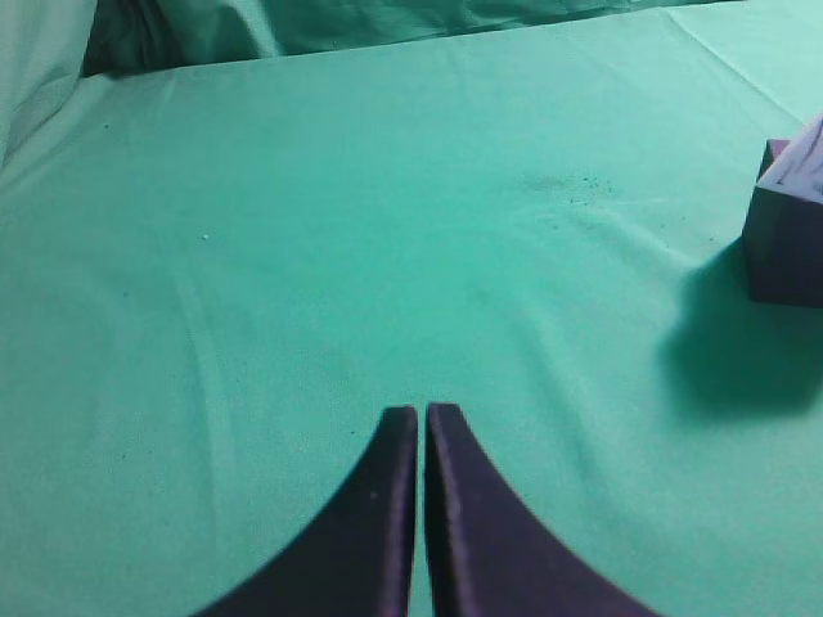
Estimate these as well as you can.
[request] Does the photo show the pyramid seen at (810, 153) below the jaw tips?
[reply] no
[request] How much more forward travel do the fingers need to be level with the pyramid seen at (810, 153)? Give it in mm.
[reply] 212 millimetres
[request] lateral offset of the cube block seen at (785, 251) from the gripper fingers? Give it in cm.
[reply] 17.2 centimetres to the right
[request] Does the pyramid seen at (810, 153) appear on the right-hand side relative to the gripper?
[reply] yes
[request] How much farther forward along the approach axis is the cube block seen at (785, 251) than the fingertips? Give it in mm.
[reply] 187 millimetres
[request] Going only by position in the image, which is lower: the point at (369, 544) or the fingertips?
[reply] the point at (369, 544)
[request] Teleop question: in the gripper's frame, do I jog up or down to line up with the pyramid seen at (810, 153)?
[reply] up
